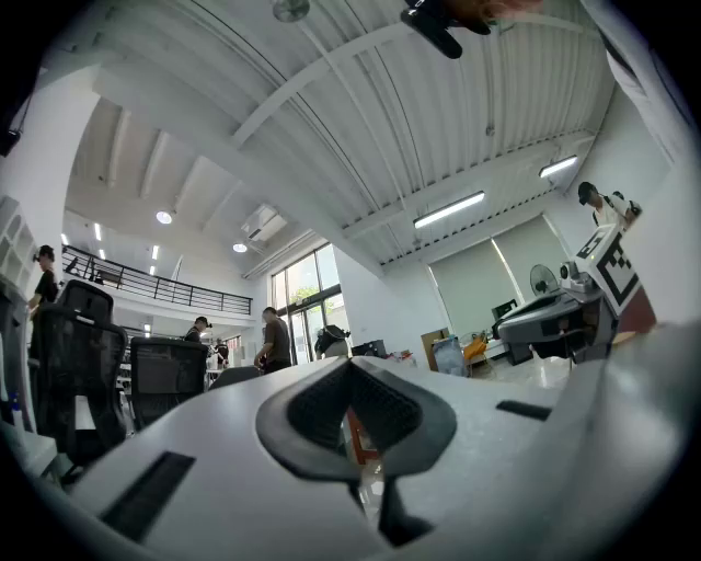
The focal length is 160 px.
**Question:** how about the surface at column 221, row 205, is it farther than 7 m from the camera
**Answer:** No.

**Question:** Looking at this photo, would you say the surface at column 397, row 251 is nearer to the camera than the surface at column 251, row 277?
**Answer:** Yes.

**Question:** From the camera's point of view, how much farther is the surface at column 249, row 218 than the surface at column 431, row 357? Measure in meters. Just the number.
**Answer:** 1.66

